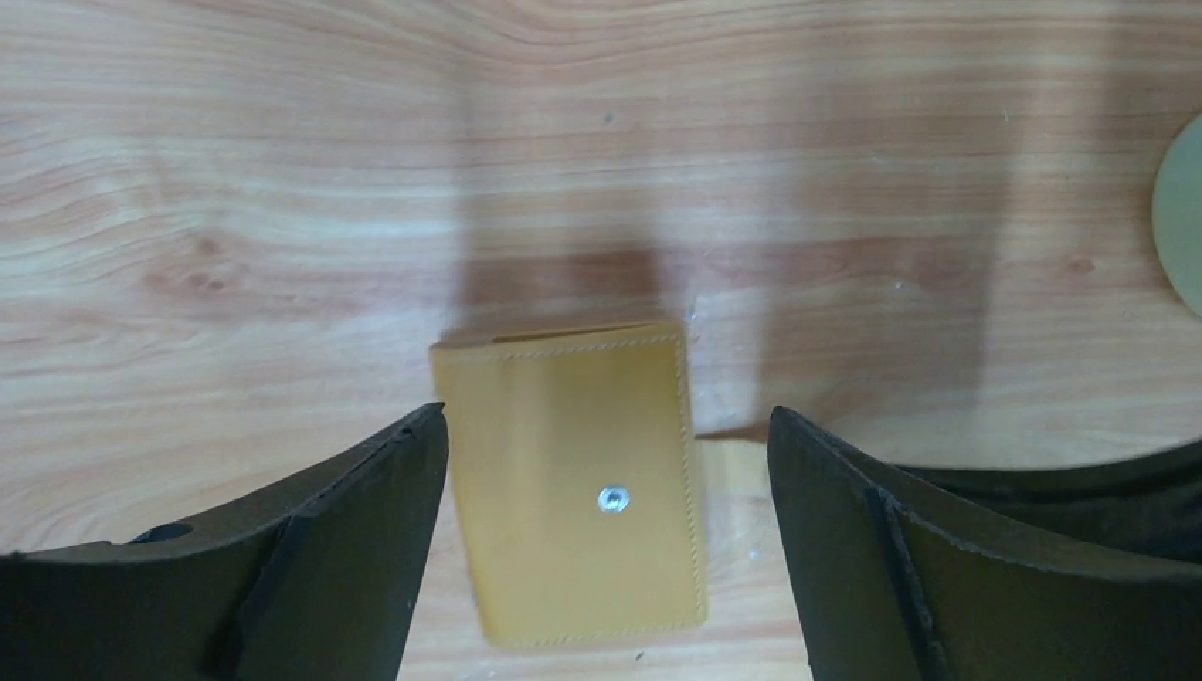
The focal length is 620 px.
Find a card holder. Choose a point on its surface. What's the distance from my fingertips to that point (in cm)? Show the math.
Where the fingertips would meet: pixel (606, 418), depth: about 14.9 cm
Card holder: pixel (573, 467), depth: about 18.6 cm
Forward = object depth - fingertip depth = 18.6 - 14.9 = 3.7 cm
Right of the fingertips: about -1.0 cm
Down from the fingertips: about 1.9 cm
Straight-line distance = sqrt(forward^2 + right^2 + down^2) = sqrt(3.7^2 + (-1.0)^2 + 1.9^2) = 4.3 cm
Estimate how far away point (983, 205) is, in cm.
19.3
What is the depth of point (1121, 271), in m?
0.203
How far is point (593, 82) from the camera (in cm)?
17.5
